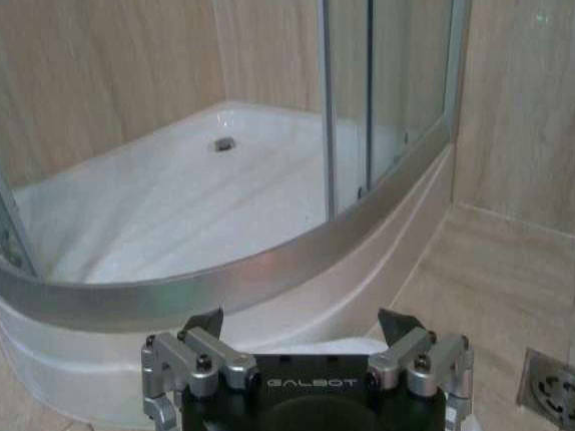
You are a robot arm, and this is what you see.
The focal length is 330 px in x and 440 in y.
Q1. Which is farther away in this picture, pixel (299, 86) or pixel (457, 148)?
A1. pixel (299, 86)

Q2. Which is farther away in this picture, pixel (198, 232) or pixel (366, 206)?
A2. pixel (198, 232)

Q3. Which is farther away in this picture, pixel (70, 239) or pixel (404, 383)?
A3. pixel (70, 239)

Q4. Camera distance of pixel (523, 45) in m? Roughly is fine.
A4. 0.66 metres

Q5. Now find how far pixel (299, 86) is from pixel (366, 206). (in m) Roughly is fine.
A5. 0.61 metres

